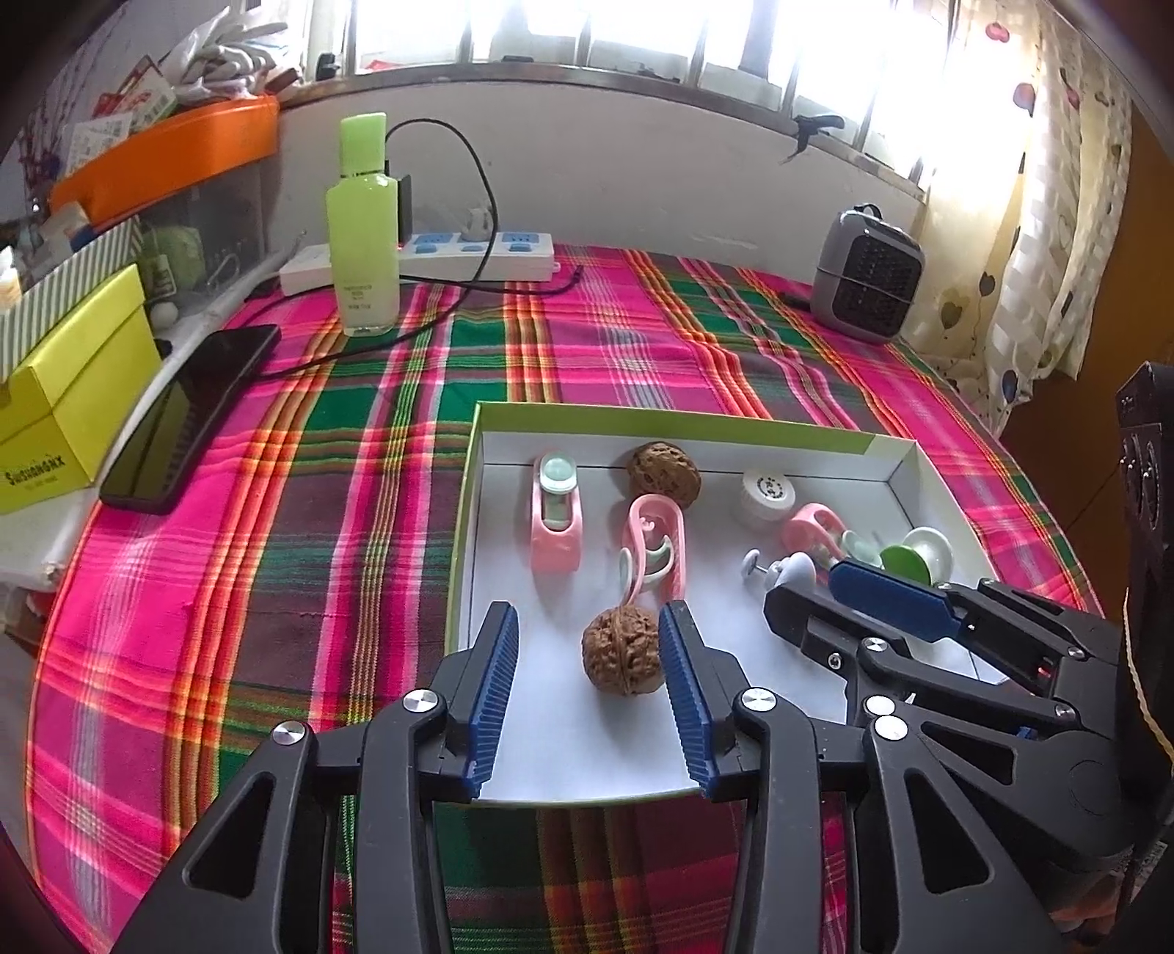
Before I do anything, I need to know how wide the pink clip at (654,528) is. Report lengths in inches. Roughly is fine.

It measures about 1 inch.

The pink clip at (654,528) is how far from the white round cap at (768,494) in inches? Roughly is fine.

Best guess: 2 inches.

